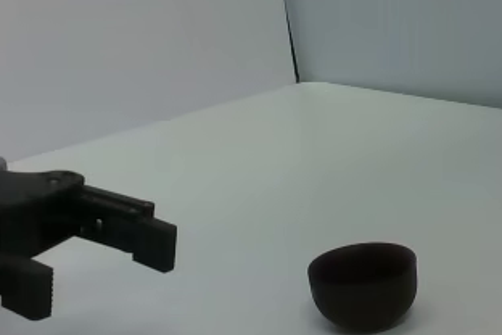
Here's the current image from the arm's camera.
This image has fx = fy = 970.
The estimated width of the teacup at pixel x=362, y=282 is 4.8 centimeters.
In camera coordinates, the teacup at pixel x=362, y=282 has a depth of 47.1 centimeters.
